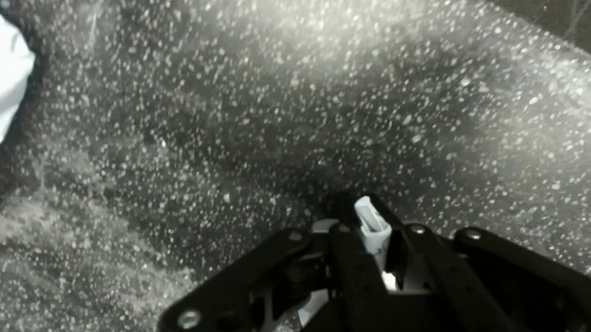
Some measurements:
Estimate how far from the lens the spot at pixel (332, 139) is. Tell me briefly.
It's about 16.5 cm away.

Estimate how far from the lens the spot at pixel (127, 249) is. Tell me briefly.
It's about 19.7 cm away.

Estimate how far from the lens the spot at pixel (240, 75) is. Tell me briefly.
It's about 16.3 cm away.

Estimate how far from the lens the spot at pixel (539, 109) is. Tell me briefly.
It's about 15.0 cm away.

